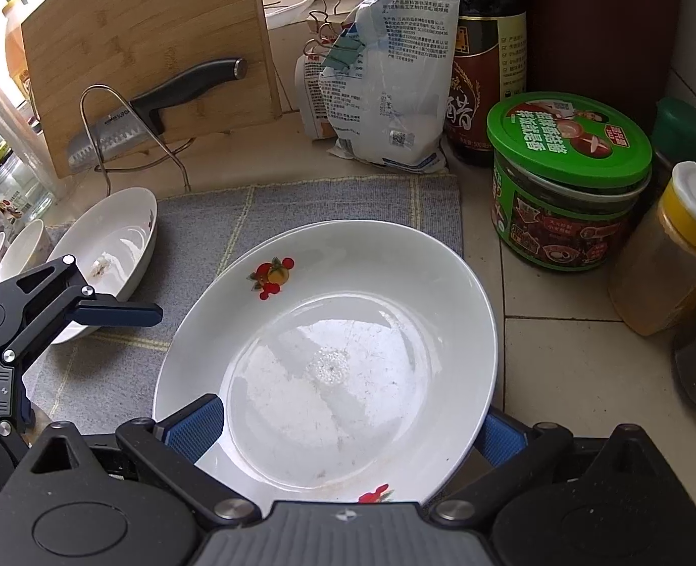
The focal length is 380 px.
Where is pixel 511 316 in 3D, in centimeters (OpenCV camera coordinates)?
(9.7, 1.8, 20.8)

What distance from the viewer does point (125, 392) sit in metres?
0.24

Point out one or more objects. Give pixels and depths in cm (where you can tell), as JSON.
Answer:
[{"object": "wire rack", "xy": [105, 132]}, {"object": "tiled counter", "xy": [561, 349], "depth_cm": 18.8}]

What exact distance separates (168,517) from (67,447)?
0.04m

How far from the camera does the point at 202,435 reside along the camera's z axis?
111 millimetres

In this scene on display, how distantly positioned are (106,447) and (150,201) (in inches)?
11.77

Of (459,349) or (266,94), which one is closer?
(459,349)

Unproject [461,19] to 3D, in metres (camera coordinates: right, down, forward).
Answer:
(0.069, -0.163, 0.182)

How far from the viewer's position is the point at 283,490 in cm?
14.3

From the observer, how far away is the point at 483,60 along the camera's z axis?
201 millimetres

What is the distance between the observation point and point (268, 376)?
0.18 m

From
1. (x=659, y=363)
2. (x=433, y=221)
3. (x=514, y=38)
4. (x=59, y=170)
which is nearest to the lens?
(x=659, y=363)

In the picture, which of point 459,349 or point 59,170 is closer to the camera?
point 459,349

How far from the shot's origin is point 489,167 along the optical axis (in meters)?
0.28

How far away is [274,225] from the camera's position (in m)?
0.29

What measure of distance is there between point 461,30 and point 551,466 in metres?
0.23

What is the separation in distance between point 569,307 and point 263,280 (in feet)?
0.60

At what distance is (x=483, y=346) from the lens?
0.13m
